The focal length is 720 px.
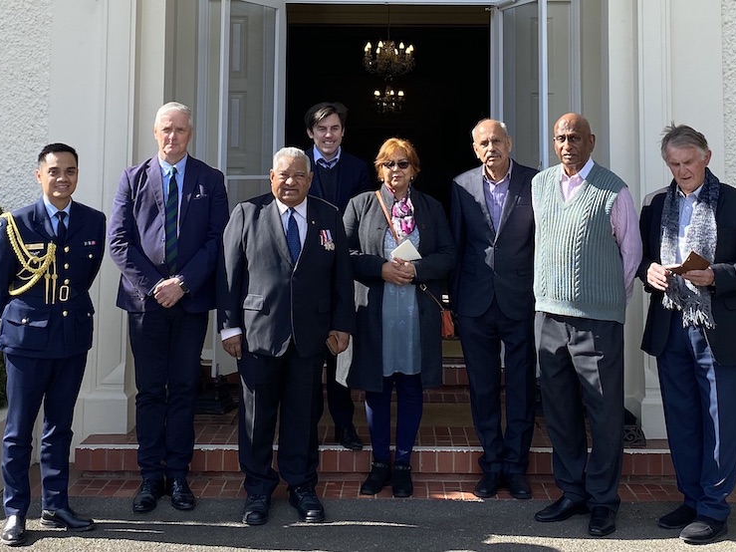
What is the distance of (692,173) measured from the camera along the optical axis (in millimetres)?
3360

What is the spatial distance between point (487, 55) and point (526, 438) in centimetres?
882

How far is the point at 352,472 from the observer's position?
13.5 feet

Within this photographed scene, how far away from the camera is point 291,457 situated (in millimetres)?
3609

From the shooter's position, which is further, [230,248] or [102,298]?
[102,298]

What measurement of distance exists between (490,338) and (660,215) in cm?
104

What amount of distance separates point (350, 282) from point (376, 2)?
3.30 m

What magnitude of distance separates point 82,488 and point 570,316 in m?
2.75

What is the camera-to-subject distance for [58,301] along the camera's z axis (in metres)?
3.39

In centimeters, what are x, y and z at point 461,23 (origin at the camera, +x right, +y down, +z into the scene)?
(119, -320, 915)

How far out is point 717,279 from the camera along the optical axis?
325 centimetres

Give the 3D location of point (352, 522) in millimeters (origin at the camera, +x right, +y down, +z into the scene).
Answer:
(-77, 1197, 3513)

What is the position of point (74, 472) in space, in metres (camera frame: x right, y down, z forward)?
(-1.71, 1.15, 4.23)

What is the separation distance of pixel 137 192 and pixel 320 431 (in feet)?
6.08

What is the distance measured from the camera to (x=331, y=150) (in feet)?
13.9

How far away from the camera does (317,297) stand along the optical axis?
3.51m

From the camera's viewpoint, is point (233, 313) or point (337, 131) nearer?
point (233, 313)

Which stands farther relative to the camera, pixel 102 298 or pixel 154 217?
pixel 102 298

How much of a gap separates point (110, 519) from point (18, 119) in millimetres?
2552

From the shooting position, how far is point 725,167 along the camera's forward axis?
4379 mm

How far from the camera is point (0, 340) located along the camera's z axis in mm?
3355
